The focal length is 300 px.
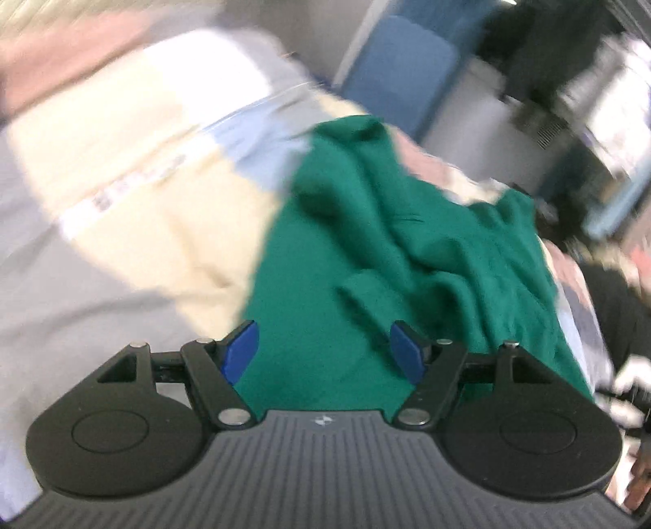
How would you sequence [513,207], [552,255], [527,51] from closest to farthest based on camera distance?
[513,207] < [552,255] < [527,51]

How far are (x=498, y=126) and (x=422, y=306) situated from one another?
7.475 feet

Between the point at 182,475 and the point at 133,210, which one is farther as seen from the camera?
the point at 133,210

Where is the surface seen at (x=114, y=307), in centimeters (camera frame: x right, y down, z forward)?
(-14.7, 3.7, 17.4)

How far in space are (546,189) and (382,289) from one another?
2461 millimetres

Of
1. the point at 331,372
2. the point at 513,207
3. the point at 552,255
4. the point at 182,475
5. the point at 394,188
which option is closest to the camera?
the point at 182,475

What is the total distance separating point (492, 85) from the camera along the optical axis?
166.1 centimetres

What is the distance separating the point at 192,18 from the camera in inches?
14.78

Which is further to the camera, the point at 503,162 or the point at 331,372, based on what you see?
the point at 503,162

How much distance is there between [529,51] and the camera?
0.890 meters

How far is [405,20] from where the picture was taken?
0.992 m

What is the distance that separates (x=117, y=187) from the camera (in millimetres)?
242

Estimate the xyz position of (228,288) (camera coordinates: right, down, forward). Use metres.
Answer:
(-0.082, 0.029, 0.247)

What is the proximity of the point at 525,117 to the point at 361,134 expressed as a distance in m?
1.963

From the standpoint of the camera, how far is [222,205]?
31.3 cm

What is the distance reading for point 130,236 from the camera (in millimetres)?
225

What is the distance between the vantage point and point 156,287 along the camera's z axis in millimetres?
211

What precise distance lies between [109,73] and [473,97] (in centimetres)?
228.1

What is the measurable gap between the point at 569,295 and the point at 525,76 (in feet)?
3.227

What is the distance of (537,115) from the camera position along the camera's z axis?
1.500 metres

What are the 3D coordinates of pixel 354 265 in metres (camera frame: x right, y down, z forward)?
(0.029, 0.012, 0.308)

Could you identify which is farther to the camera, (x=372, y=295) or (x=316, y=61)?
(x=316, y=61)

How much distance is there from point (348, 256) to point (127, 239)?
215 mm
